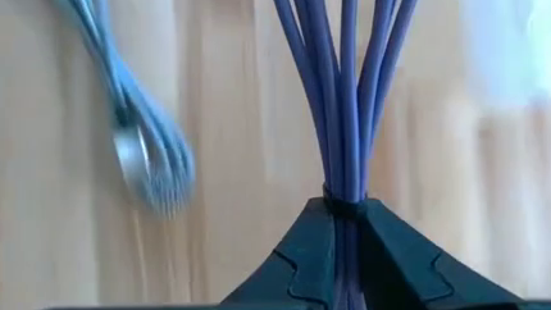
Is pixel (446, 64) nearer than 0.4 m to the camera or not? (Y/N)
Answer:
Y
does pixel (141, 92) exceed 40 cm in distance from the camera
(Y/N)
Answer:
N
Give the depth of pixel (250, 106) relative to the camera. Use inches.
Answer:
9.3 in
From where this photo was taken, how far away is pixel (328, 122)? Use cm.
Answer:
9.3 cm
